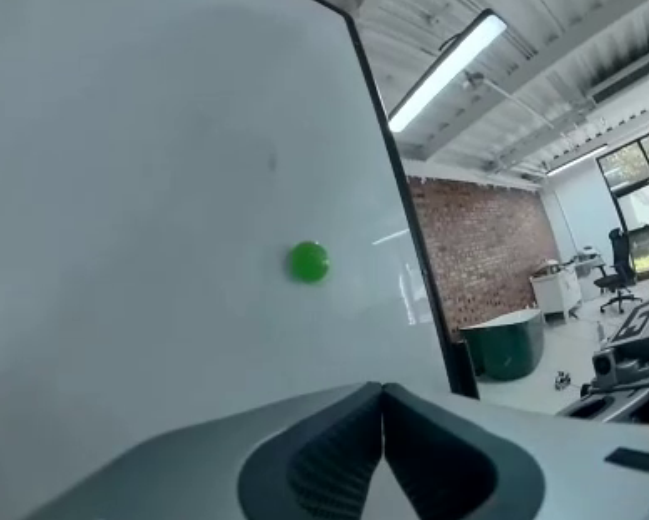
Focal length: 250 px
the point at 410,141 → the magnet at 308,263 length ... 3.50 m
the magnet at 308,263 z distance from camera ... 0.22 m
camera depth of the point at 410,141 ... 3.09 m
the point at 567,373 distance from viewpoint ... 1.63 m
